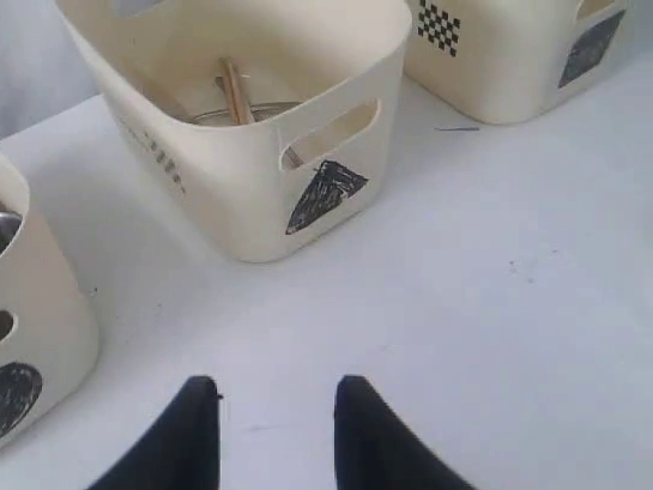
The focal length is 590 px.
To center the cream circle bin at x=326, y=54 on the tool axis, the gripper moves 46 millimetres right and 60 millimetres up.
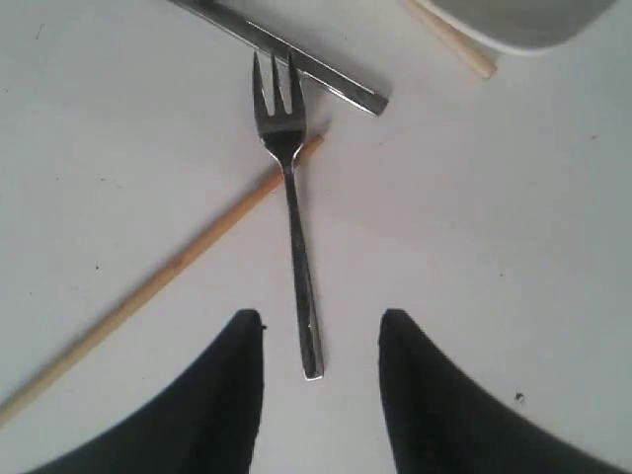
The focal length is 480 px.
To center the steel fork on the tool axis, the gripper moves 17 millimetres left and 30 millimetres up.
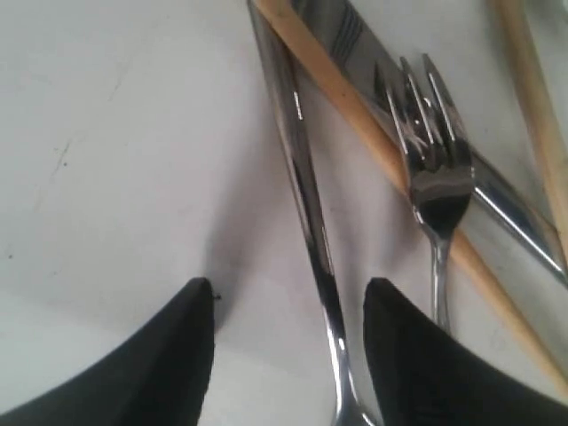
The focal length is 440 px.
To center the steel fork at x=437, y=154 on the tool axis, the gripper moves 40 millimetres right and 40 millimetres up.
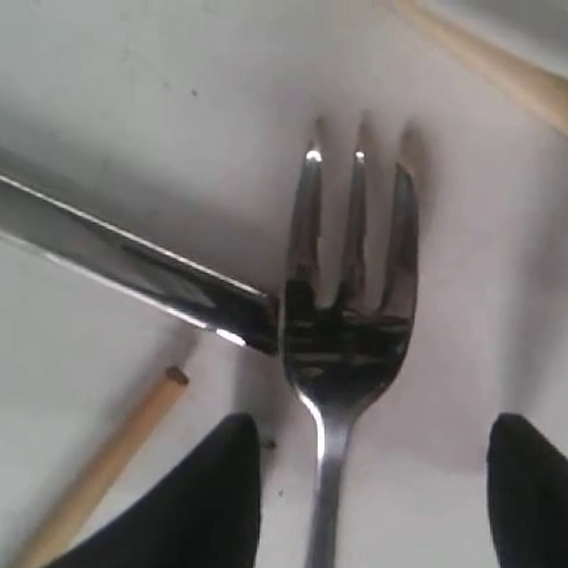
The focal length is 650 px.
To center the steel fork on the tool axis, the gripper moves 6 millimetres left and 22 millimetres up.
